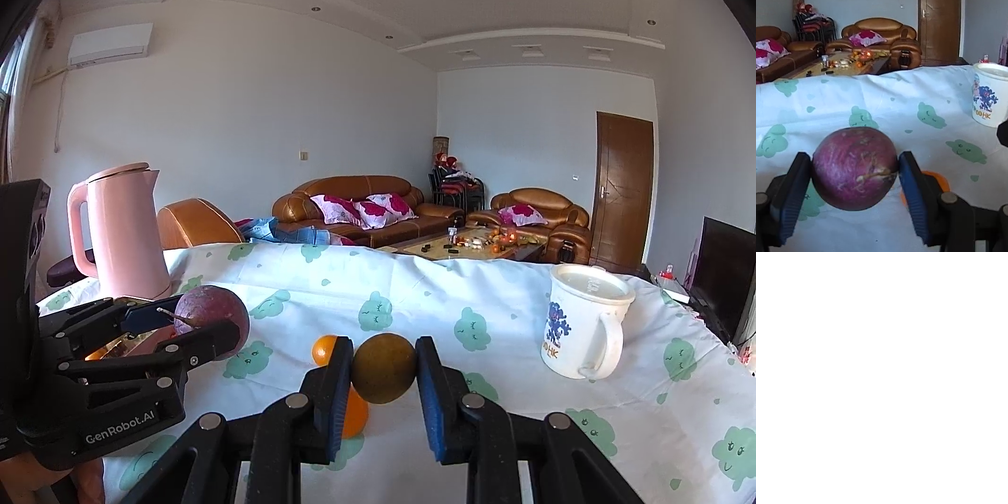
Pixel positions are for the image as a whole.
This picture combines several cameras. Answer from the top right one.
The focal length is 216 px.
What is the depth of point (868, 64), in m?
2.055
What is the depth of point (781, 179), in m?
0.090
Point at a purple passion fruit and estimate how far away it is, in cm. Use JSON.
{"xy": [855, 168], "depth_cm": 9.8}
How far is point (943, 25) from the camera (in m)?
3.804
